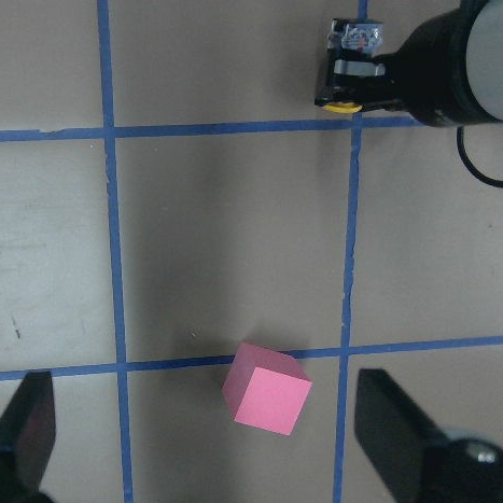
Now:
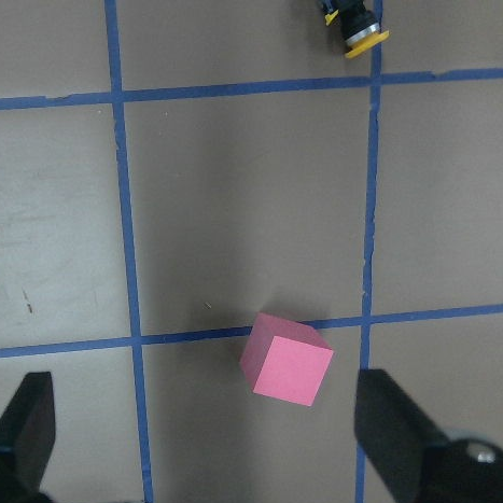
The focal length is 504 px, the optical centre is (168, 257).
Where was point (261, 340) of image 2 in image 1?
[243, 369]
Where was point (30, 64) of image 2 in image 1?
[26, 98]
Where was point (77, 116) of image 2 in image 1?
[69, 150]
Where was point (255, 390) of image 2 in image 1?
[237, 418]
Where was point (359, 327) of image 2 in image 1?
[337, 358]
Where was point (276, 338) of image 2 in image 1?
[257, 368]
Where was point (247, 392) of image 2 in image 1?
[228, 420]
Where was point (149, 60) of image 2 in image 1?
[141, 99]
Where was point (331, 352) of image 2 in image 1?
[309, 383]
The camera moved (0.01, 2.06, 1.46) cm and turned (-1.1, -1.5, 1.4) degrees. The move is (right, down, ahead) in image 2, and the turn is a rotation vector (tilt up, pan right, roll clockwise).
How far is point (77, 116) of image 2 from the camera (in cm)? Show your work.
In image 1: (69, 150)
Lens distortion: small
Corrected for the turn = (69, 150) rotated by (1.1, 1.5, -1.4) degrees = (80, 143)
Parallax in y = 143 − 116 = 27 px
Pixels from centre = 143 − 257 = -114 px
Depth = (focal length × move down − pixels from centre × move ahead) ÷ parallax = (504 × 2.06 − (-114) × 1.46) ÷ 27 = (1038.24 − (-166.44)) ÷ 27 = 1204.68 ÷ 27 = 44.6 cm
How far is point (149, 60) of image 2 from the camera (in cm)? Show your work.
In image 1: (141, 99)
Lens distortion: small
Corrected for the turn = (141, 99) rotated by (1.1, 1.5, -1.4) degrees = (150, 89)
Parallax in y = 89 − 60 = 29 px
Pixels from centre = 89 − 257 = -168 px
Depth = (focal length × move down − pixels from centre × move ahead) ÷ parallax = (504 × 2.06 − (-168) × 1.46) ÷ 29 = (1038.24 − (-245.28)) ÷ 29 = 1283.52 ÷ 29 = 44.3 cm
